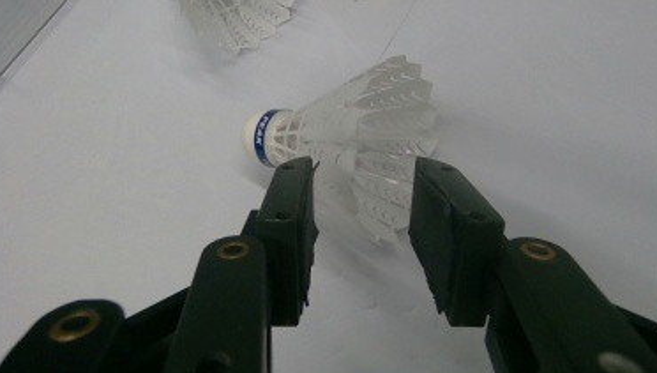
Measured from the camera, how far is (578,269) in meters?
0.066

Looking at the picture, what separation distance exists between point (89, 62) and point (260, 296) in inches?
9.97

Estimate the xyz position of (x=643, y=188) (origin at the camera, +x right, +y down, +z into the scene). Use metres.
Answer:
(0.115, 0.001, 0.137)

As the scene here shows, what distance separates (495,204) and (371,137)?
5.6cm

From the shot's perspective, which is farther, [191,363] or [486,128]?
[486,128]

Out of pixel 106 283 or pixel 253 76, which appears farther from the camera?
pixel 253 76

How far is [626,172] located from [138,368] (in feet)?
0.543

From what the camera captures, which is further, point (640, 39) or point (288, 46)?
point (288, 46)

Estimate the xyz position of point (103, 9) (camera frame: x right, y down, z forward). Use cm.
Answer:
(-15.6, -12.3, 26.4)

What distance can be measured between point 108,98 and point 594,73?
0.254 metres

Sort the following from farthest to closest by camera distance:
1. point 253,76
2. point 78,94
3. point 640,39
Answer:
point 78,94 > point 253,76 > point 640,39

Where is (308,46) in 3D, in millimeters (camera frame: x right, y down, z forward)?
(-11, -75, 204)

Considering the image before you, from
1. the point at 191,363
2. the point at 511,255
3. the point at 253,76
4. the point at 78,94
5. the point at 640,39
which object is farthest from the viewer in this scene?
the point at 78,94

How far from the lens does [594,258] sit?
13.3cm

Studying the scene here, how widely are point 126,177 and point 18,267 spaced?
0.232 ft

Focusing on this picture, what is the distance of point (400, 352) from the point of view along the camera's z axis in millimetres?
138

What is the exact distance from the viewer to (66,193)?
20.9 centimetres

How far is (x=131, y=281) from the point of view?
0.178 metres

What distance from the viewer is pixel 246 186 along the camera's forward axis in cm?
18.1

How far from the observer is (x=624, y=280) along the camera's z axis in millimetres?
128

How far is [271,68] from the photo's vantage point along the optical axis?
20.5 centimetres

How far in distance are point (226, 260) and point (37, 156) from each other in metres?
0.221

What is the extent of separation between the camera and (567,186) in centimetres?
14.4
